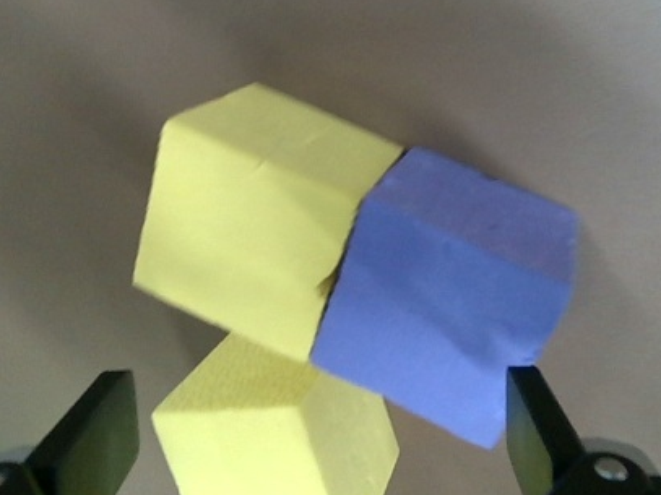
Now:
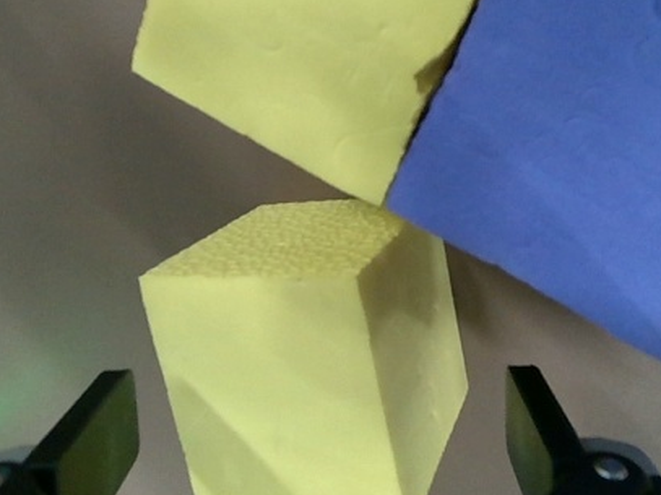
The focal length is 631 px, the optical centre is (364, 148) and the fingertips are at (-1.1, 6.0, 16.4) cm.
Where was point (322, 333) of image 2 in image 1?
[278, 443]
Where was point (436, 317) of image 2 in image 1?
[366, 408]
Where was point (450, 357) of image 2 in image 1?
[381, 434]
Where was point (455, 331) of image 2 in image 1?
[384, 413]
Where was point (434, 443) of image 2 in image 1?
out of view
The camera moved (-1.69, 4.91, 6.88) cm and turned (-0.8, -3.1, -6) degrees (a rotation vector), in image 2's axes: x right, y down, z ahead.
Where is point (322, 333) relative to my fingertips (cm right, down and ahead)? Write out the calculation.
In image 1: (278, 443)
Lens distortion: small
Corrected for the turn = (278, 443) rotated by (0.8, 3.1, 6) degrees = (283, 422)
Parallax in y = 422 − 333 = 89 px
Pixels from centre = 422 − 148 = 274 px
Depth = (focal length × move down − pixels from centre × move ahead) ÷ parallax = (631 × 4.91 − 274 × 6.88) ÷ 89 = (3098.21 − 1885.12) ÷ 89 = 1213.09 ÷ 89 = 13.6 cm
Right of the camera = (x − centre x) × depth ÷ focal length = (322 − 364) × 13.6 ÷ 631 = -0.9 cm
Down from the camera = (y − centre y) × depth ÷ focal length = (333 − 148) × 13.6 ÷ 631 = 4.0 cm
From the fingertips = (right, down, depth) − fingertips = (-0.9, 4.0, 13.6) − (-1.1, 6.0, 16.4) = (0.2, -2.0, -2.8) cm
Between the fingers? no
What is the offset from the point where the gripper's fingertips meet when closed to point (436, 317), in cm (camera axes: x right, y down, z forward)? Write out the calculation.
In image 1: (366, 408)
Lens distortion: small
Corrected for the turn = (366, 408) rotated by (0.8, 3.1, 6) degrees = (373, 398)
Parallax in y = 398 − 317 = 81 px
Pixels from centre = 398 − 148 = 250 px
Depth = (focal length × move down − pixels from centre × move ahead) ÷ parallax = (631 × 4.91 − 250 × 6.88) ÷ 81 = (3098.21 − 1720) ÷ 81 = 1378.21 ÷ 81 = 17.0 cm
Right of the camera = (x − centre x) × depth ÷ focal length = (436 − 364) × 17.0 ÷ 631 = 1.9 cm
Down from the camera = (y − centre y) × depth ÷ focal length = (317 − 148) × 17.0 ÷ 631 = 4.6 cm
From the fingertips = (right, down, depth) − fingertips = (1.9, 4.6, 17.0) − (-1.1, 6.0, 16.4) = (3.0, -1.4, 0.6) cm
Between the fingers? maybe
